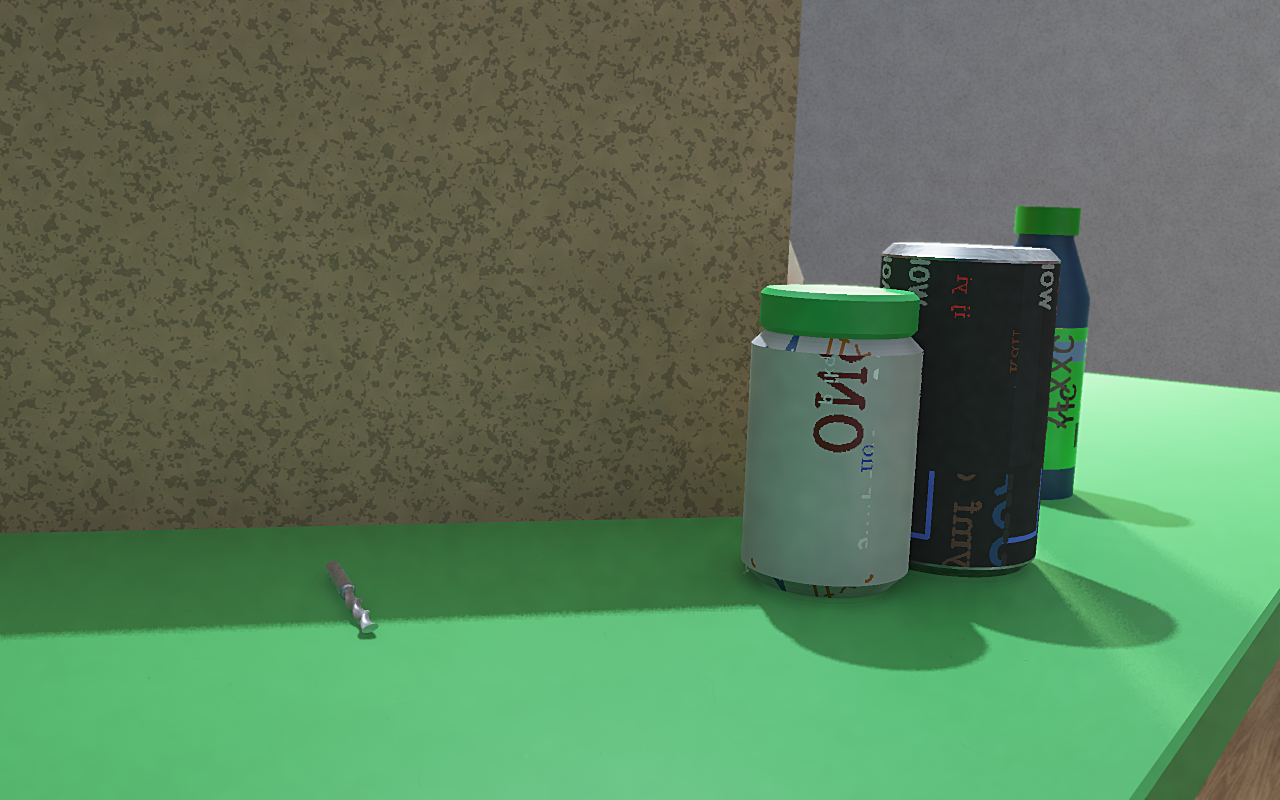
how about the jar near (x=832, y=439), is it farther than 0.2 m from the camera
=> Yes.
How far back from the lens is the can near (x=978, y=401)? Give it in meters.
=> 0.449
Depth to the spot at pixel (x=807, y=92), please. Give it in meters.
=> 4.967
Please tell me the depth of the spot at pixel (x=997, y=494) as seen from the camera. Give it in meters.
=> 0.455
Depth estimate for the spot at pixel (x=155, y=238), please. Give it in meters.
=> 0.472
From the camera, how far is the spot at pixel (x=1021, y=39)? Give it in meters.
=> 4.165
